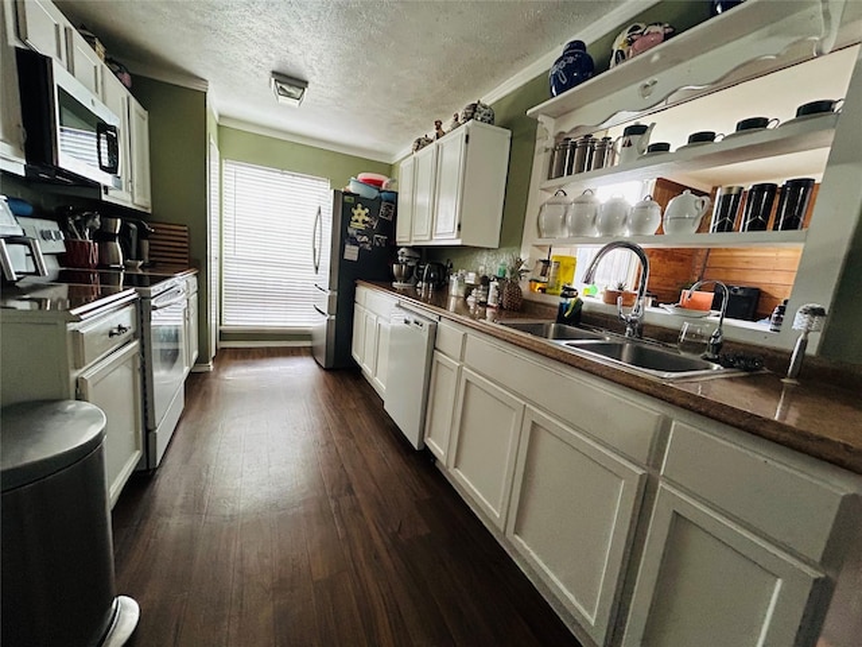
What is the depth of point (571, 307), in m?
1.73
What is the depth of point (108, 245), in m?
2.19
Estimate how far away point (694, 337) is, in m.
1.29
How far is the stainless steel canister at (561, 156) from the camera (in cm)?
191.7
